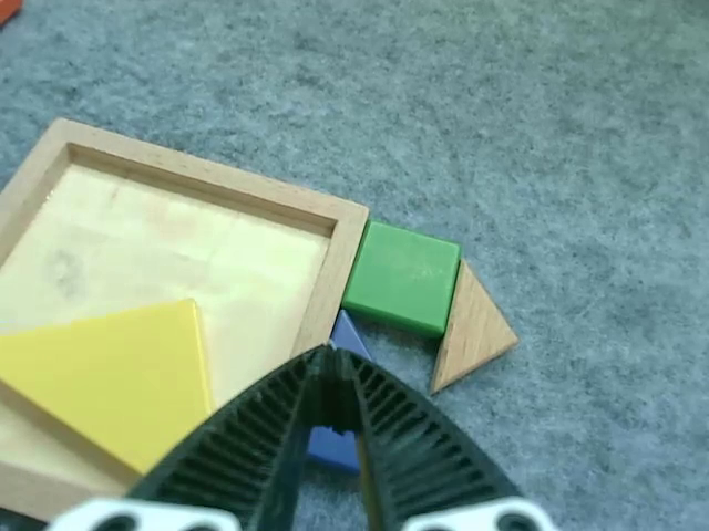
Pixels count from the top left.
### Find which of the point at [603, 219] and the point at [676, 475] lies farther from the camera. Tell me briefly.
The point at [603, 219] is more distant.

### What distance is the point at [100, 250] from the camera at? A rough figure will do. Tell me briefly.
Approximately 17cm.

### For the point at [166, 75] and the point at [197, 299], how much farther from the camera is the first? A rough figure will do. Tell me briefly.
Around 4cm deeper.

